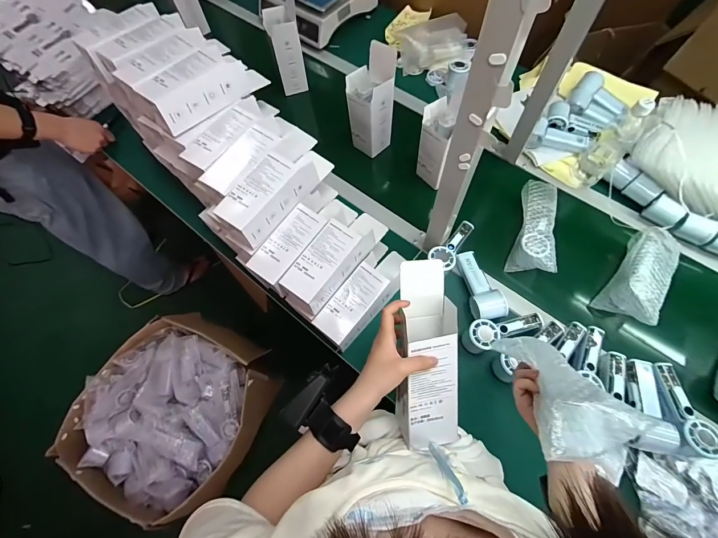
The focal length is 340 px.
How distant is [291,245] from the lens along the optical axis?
2.089 feet

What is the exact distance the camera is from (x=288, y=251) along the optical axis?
0.631 meters

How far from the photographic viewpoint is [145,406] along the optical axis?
100.8cm

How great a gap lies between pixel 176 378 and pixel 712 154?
4.808 ft

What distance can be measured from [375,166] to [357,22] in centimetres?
52.4

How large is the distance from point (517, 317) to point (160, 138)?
821 mm

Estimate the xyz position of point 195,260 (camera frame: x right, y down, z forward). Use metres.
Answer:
(-0.772, -0.039, 1.599)

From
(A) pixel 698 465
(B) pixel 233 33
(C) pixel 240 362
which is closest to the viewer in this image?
(A) pixel 698 465

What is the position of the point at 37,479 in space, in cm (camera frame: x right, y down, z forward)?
(-138.5, 90.6, 145.8)

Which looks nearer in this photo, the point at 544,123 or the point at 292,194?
the point at 292,194

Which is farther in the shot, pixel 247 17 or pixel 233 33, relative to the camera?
pixel 233 33

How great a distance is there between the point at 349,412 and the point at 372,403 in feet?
0.099

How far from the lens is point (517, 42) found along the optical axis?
0.333 meters

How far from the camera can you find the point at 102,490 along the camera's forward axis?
37.26 inches

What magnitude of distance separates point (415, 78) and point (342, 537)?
1.102 meters

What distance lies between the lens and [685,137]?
743 mm

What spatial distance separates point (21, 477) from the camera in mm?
1417

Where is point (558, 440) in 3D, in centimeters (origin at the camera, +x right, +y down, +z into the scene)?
(20.0, 17.1, 33.8)

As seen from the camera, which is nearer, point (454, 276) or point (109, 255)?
point (454, 276)

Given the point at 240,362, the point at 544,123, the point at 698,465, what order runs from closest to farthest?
the point at 698,465 < the point at 544,123 < the point at 240,362

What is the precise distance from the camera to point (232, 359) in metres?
1.053

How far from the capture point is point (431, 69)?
0.991 m

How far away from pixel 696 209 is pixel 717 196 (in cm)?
6.0
